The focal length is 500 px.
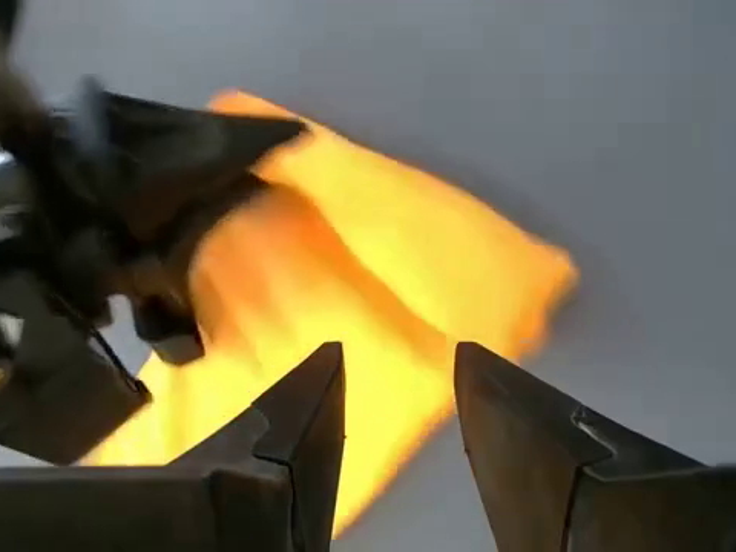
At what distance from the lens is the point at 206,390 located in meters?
0.233

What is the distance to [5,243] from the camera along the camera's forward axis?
0.478 feet

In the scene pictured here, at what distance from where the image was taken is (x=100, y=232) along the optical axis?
0.165 metres

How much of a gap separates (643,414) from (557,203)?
65 millimetres

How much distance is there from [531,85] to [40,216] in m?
0.160

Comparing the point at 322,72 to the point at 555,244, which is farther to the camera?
the point at 322,72

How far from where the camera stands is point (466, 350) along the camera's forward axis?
10.1 centimetres

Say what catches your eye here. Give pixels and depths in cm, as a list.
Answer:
- towel (364, 292): 18.9 cm

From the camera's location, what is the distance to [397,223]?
0.576ft

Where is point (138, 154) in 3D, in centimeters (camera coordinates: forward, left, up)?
(17.0, 8.0, 4.2)

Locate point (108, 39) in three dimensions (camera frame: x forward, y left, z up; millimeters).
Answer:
(341, 182, 166)

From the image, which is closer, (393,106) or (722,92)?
(722,92)

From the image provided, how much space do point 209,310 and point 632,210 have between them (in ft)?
0.569

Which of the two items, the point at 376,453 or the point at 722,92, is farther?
the point at 376,453

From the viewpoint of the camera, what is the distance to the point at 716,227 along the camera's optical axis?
0.419ft

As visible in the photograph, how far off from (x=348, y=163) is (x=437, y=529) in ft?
0.450

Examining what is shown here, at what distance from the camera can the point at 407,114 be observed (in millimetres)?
186

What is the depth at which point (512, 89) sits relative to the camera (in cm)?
16.1
